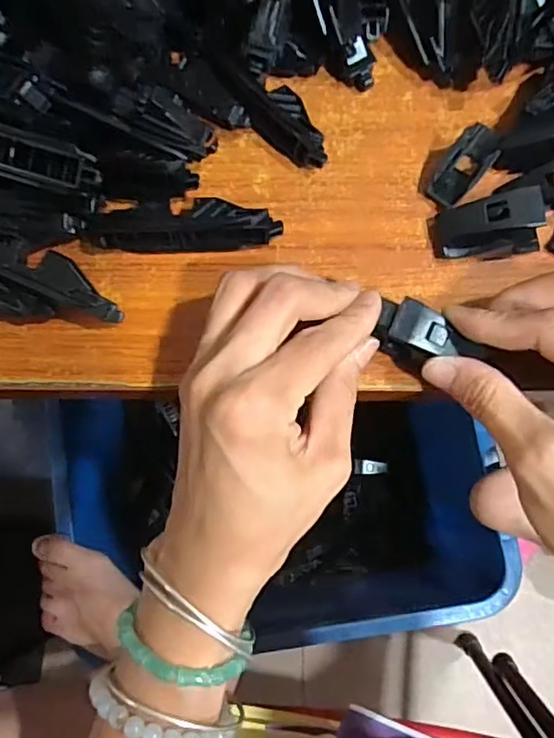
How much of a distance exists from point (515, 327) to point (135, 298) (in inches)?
6.09

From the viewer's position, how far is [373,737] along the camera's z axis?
1.587ft

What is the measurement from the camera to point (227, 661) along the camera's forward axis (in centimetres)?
21.5

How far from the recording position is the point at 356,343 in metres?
0.220

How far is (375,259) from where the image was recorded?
0.853 ft

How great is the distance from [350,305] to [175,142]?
0.103 metres

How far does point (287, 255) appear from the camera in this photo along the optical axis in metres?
0.260

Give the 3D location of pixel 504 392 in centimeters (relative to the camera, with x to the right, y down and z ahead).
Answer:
(8.2, 0.9, 21.2)

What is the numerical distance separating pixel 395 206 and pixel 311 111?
6.0 cm

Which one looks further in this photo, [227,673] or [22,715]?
[22,715]

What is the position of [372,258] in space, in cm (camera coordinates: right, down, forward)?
(4.2, -4.9, 26.0)

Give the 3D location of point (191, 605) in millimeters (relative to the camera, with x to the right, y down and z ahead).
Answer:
(-32, 88, 208)

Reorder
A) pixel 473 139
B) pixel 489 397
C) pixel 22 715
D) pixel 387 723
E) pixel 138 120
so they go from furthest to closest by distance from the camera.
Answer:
pixel 387 723, pixel 22 715, pixel 473 139, pixel 138 120, pixel 489 397

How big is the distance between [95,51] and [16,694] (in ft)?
1.114

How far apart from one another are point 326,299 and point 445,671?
2.405 ft

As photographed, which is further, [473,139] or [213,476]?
[473,139]

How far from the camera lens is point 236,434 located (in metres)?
0.185

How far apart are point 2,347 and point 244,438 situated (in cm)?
13.2

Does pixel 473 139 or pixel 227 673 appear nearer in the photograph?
pixel 227 673

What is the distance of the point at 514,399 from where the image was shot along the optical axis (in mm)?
209

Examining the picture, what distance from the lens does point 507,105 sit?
273mm

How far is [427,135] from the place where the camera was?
27.2cm

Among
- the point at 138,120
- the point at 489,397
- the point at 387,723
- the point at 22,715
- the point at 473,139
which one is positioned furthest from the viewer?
the point at 387,723
